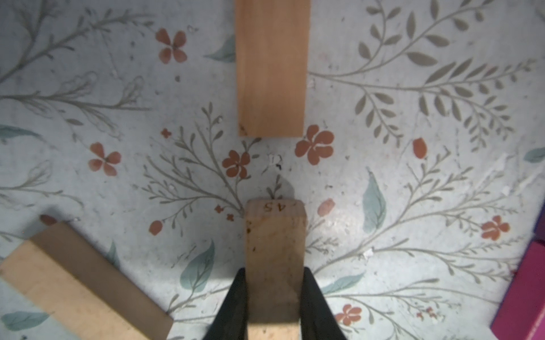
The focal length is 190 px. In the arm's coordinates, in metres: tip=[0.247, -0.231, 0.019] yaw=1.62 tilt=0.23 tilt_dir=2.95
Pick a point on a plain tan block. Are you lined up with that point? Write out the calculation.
Plain tan block: pixel (276, 236)
Going straight down, the gripper lands at: (272, 277)
Offset right in the picture ≈ 0.000 m
Offset up in the picture ≈ 0.029 m
Picture right, in the arm's axes = (cos(yaw), sin(yaw)) = (cos(1.62), sin(1.62)) = (-0.049, 0.999)
Picture up, in the arm's axes = (-sin(yaw), cos(yaw)) = (-0.999, -0.049)
Move = offset right × picture right + offset up × picture up = 0.000 × (-0.049, 0.999) + 0.029 × (-0.999, -0.049) = (-0.029, -0.001) m
Target = tip + move = (0.247, -0.231) + (-0.029, -0.001) = (0.218, -0.232) m
Length of the move = √((-0.029)² + (-0.001)²) = 0.029 m
Lined up (within 0.02 m)? 0.029 ≥ 0.02, so no
